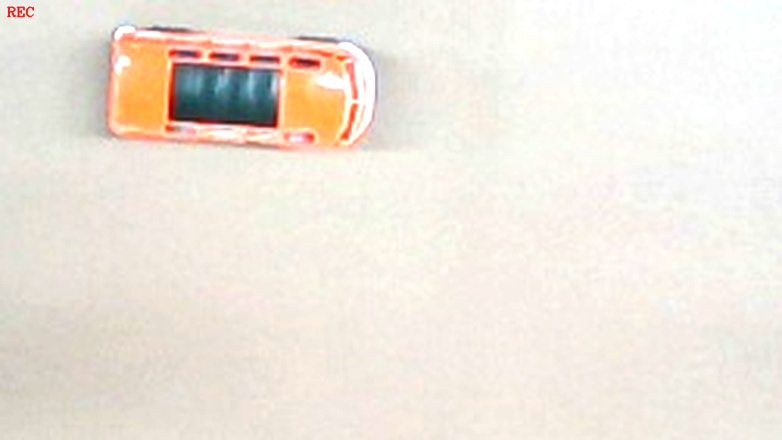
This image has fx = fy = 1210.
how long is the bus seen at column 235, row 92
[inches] 4.6 inches
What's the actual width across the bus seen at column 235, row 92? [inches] 1.9 inches
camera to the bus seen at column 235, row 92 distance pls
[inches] 21.6 inches
